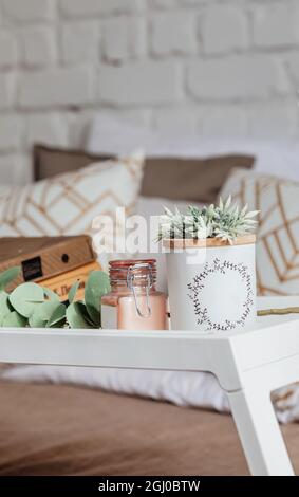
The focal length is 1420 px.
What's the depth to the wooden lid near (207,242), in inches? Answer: ~71.6 in
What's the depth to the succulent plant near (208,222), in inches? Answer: ~72.4 in
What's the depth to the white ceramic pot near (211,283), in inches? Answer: ~71.5 in
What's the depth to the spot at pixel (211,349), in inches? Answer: ~66.8 in
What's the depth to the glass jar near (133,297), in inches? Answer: ~73.6 in
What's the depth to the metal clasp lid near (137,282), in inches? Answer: ~73.8 in
